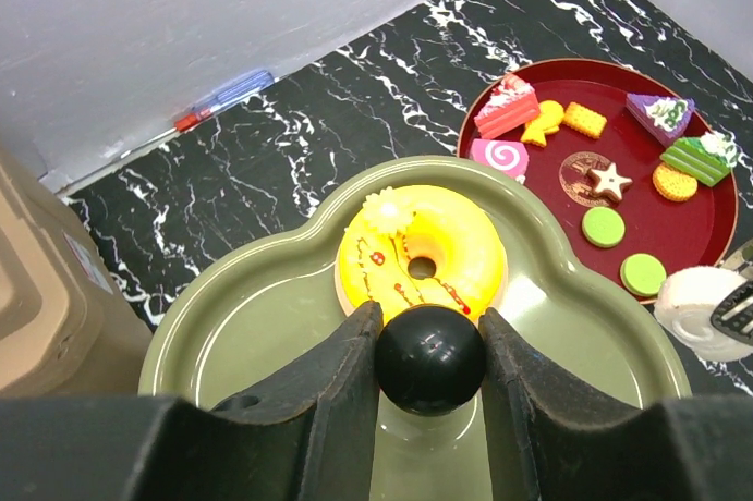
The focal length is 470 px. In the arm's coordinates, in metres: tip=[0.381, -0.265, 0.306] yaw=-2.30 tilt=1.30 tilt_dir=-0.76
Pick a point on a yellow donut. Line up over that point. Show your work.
Yellow donut: pixel (416, 220)
Spot straight below the gripper: (401, 411)
Gap right in the image ≈ -0.005 m (as if seen from straight overhead; perspective puts the point's pixel right of the landing spot)
Gap up in the image ≈ 0.040 m
Image right, in the arm's axes = (cos(yaw), sin(yaw)) = (cos(-2.30), sin(-2.30)) = (-0.666, -0.746)
Image up, in the arm's axes = (-sin(yaw), cos(yaw)) = (0.746, -0.666)
Move = gap right × image right + gap up × image up = -0.005 × (-0.666, -0.746) + 0.040 × (0.746, -0.666) = (0.033, -0.023) m
New position = tip + move = (0.381, -0.265) + (0.033, -0.023) = (0.414, -0.288) m
Length of the move = √(0.033² + (-0.023)²) = 0.040 m
Already lined up (within 0.02 m)? 0.040 ≥ 0.02, so no
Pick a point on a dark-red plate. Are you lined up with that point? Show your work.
Dark-red plate: pixel (682, 231)
Spot straight below the gripper: (401, 411)
Gap right in the image ≈ 0.292 m
Gap up in the image ≈ 0.185 m
Image right, in the arm's axes = (cos(yaw), sin(yaw)) = (cos(-2.30), sin(-2.30)) = (-0.666, -0.746)
Image up, in the arm's axes = (-sin(yaw), cos(yaw)) = (0.746, -0.666)
Move = gap right × image right + gap up × image up = 0.292 × (-0.666, -0.746) + 0.185 × (0.746, -0.666) = (-0.056, -0.341) m
New position = tip + move = (0.381, -0.265) + (-0.056, -0.341) = (0.325, -0.606) m
Length of the move = √((-0.056)² + (-0.341)²) = 0.346 m
Lined up (within 0.02 m)? 0.346 ≥ 0.02, so no
